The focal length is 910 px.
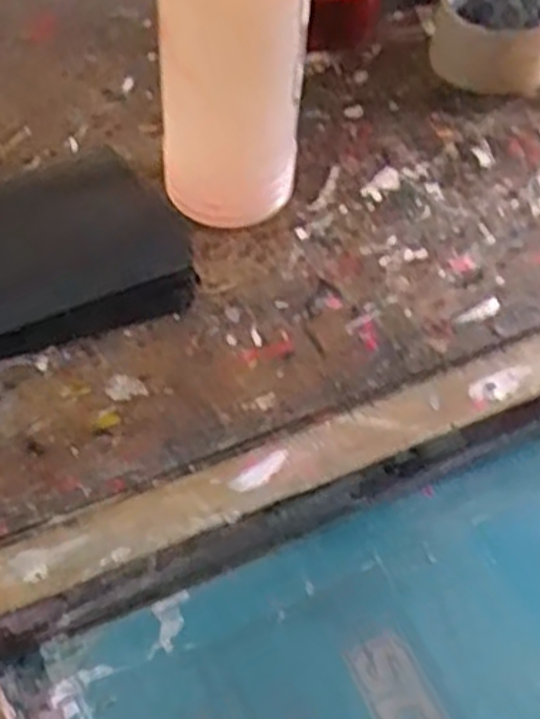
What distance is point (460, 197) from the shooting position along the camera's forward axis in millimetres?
621

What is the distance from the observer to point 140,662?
40.2 cm

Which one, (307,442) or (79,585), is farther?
(307,442)

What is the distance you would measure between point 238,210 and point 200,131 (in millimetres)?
60

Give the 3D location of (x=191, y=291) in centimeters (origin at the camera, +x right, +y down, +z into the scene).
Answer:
(-4.8, -4.1, 55.1)

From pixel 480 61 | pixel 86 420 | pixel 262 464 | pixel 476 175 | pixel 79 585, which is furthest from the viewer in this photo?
pixel 480 61

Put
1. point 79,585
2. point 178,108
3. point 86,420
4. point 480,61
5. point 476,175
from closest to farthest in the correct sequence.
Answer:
point 79,585, point 86,420, point 178,108, point 476,175, point 480,61

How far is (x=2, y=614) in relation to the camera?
0.371 meters

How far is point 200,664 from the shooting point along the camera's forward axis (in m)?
0.405

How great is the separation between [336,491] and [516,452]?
0.351ft

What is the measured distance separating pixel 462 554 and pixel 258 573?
9.9cm

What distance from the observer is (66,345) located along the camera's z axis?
0.526m

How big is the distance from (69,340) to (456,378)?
0.220m

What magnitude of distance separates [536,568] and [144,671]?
0.193m

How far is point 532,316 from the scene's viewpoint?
1.835 feet

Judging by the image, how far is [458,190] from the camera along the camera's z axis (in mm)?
627

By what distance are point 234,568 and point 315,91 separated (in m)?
0.398

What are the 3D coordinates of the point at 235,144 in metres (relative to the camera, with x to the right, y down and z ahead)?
(-0.021, -0.129, 0.559)

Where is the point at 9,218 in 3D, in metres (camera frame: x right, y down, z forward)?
(-0.165, -0.089, 0.571)

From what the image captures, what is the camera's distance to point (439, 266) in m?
0.581

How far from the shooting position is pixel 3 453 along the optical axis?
47.8cm

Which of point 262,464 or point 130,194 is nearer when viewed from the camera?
point 262,464
